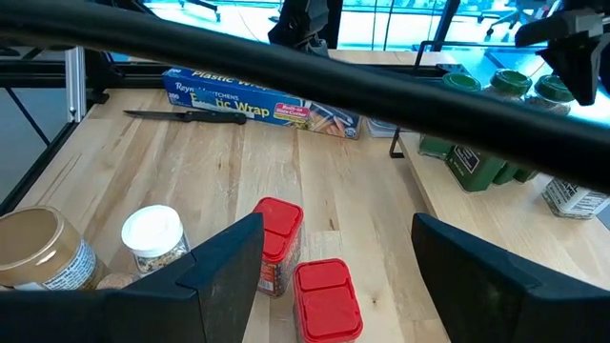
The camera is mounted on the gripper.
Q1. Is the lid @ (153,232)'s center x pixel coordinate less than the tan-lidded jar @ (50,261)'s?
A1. no

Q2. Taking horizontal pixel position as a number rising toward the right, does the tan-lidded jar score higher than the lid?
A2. no

